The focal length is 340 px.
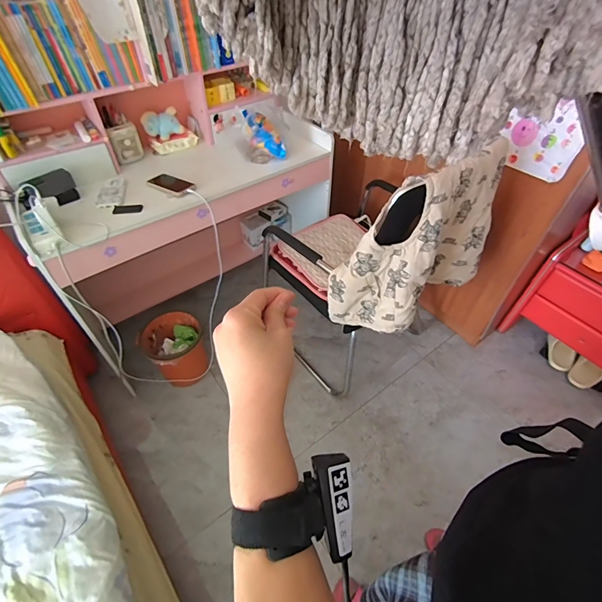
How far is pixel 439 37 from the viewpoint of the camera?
18.8 centimetres

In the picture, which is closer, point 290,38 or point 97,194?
point 290,38

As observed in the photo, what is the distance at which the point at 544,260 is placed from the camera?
4.297 ft

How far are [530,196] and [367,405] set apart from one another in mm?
936

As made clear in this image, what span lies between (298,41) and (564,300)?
1.523 m

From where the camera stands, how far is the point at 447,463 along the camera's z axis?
4.126ft

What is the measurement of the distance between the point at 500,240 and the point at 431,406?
685 mm

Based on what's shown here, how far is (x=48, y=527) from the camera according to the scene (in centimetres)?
72.0

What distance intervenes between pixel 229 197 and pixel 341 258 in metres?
0.469

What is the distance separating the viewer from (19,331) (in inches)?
44.12

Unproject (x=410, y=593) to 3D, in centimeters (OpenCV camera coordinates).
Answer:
(13.4, 35.7, 42.0)

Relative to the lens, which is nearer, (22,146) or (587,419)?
(22,146)

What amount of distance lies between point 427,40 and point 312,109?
0.077 m

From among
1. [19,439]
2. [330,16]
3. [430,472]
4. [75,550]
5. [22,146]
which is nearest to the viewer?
[330,16]

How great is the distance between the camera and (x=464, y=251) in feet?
3.294

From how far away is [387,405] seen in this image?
1.399 m

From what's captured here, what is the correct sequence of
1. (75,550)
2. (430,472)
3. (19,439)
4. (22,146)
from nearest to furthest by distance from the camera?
1. (75,550)
2. (19,439)
3. (22,146)
4. (430,472)

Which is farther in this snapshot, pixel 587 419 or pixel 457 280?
pixel 587 419

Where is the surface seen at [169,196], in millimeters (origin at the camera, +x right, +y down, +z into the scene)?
(-414, -329, 1081)

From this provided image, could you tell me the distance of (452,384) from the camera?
146.6 cm

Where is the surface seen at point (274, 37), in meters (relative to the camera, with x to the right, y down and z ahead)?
(-0.015, -0.149, 0.194)

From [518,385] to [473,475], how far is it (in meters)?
0.463

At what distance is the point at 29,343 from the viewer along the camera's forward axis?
108.2 cm
